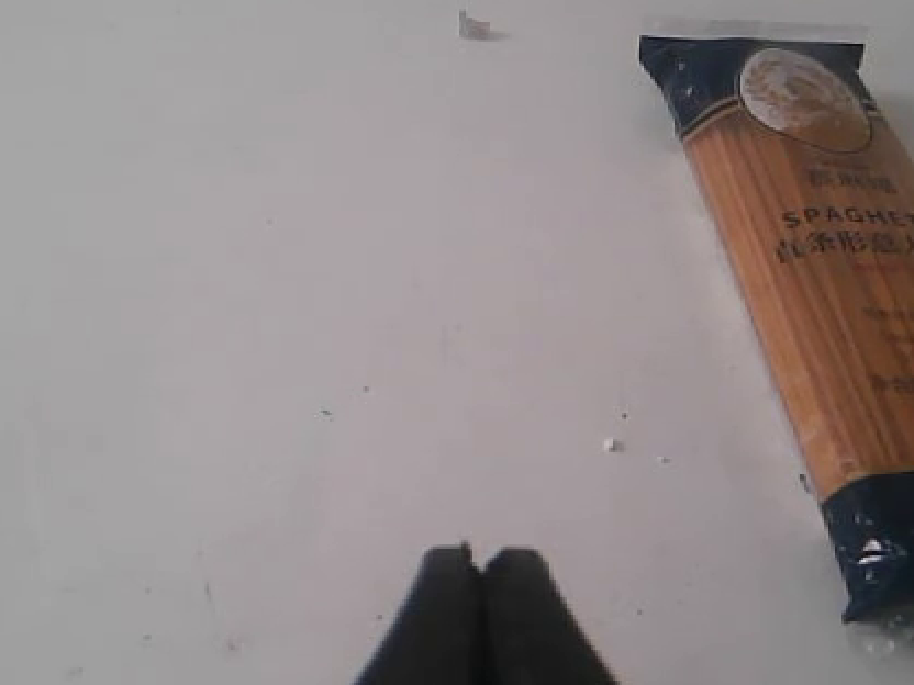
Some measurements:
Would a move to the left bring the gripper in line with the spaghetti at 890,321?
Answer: No
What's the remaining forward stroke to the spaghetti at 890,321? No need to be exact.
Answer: 0.24 meters
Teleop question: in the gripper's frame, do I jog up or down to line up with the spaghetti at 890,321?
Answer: Down
